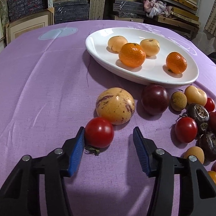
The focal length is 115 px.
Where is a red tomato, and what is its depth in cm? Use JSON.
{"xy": [98, 132], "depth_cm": 10.4}
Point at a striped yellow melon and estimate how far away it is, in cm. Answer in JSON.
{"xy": [115, 105], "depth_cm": 12.0}
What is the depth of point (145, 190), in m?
0.089
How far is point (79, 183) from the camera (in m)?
0.092
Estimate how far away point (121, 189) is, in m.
0.090
